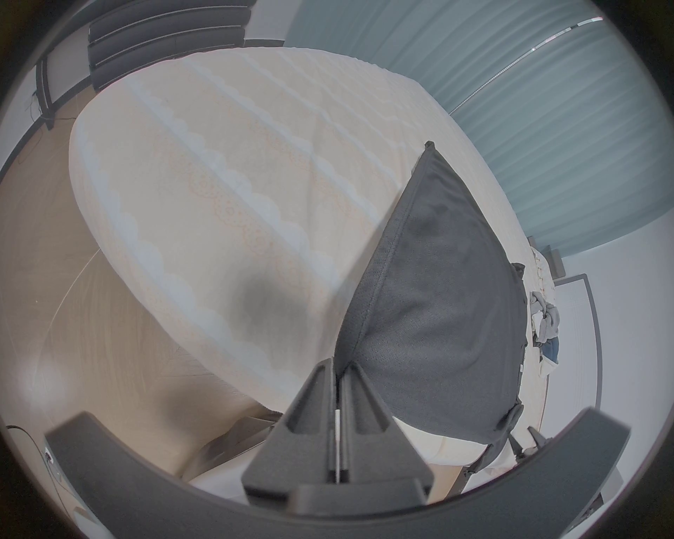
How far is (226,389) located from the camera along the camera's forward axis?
0.392 m

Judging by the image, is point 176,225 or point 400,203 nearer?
point 176,225

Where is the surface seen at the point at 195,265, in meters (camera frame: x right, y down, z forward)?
(-0.081, -0.003, 0.089)

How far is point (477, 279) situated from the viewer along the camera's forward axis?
0.238 m

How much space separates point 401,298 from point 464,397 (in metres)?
0.176

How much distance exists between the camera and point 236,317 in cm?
9.5

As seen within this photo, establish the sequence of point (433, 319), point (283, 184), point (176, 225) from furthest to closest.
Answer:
point (433, 319) > point (283, 184) > point (176, 225)

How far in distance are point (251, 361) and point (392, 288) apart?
11.5cm

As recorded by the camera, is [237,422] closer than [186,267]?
No

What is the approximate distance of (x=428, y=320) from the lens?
15.7cm

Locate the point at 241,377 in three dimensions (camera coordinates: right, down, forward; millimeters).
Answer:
(-58, 66, 95)

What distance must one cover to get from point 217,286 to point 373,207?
145 millimetres

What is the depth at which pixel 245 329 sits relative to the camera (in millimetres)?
96

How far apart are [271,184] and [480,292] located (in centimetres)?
30.9

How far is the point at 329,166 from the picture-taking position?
0.511ft

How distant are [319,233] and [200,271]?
8.2cm

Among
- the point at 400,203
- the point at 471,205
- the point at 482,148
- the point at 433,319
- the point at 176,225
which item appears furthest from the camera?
the point at 482,148

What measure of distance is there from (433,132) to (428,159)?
9.26 inches

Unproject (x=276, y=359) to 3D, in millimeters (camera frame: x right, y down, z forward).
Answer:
(-36, 53, 100)

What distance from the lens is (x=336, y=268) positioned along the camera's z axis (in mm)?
131

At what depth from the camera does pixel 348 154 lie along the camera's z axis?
17.5 centimetres

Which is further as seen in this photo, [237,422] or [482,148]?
[482,148]

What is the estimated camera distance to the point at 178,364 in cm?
34.0
